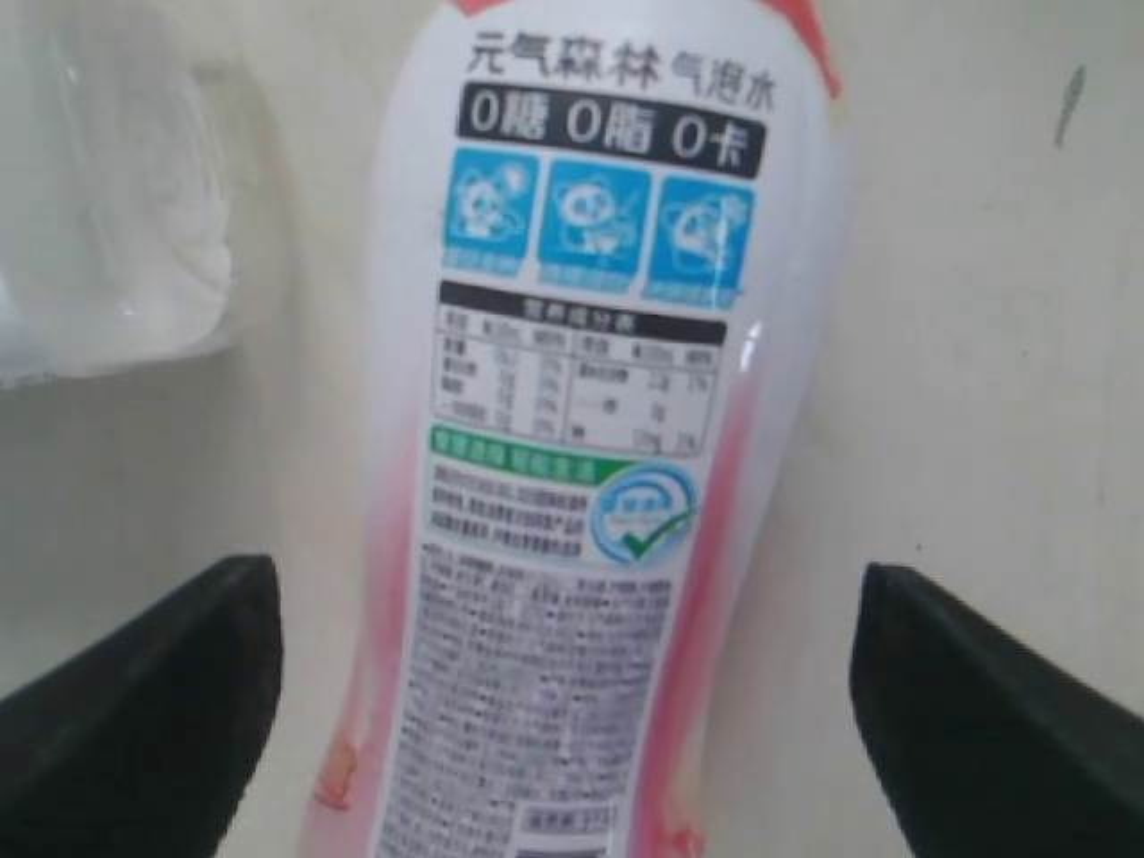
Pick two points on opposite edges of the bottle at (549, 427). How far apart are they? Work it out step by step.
Actual size ≈ 5.5 cm
Opposite edges: (372, 408), (782, 454)
Size in pixels = √((782 − 372)² + (454 − 408)²) = 413 px
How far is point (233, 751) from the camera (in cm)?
10.5
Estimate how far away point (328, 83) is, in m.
0.16
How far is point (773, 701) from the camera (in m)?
0.18
